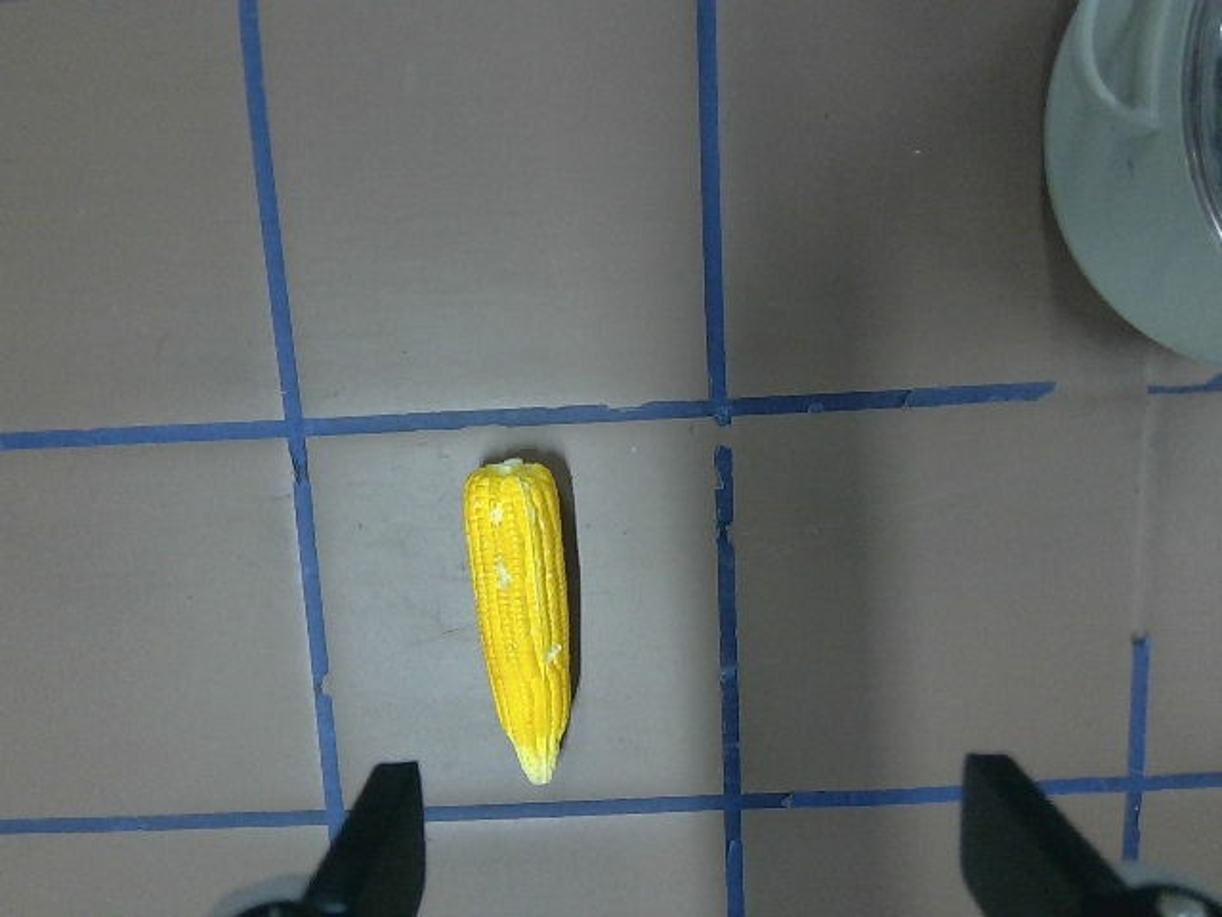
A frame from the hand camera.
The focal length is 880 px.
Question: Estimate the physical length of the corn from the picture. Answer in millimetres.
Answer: 187 mm

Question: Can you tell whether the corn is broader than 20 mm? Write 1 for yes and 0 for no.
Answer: 1

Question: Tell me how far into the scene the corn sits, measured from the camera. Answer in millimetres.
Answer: 455 mm

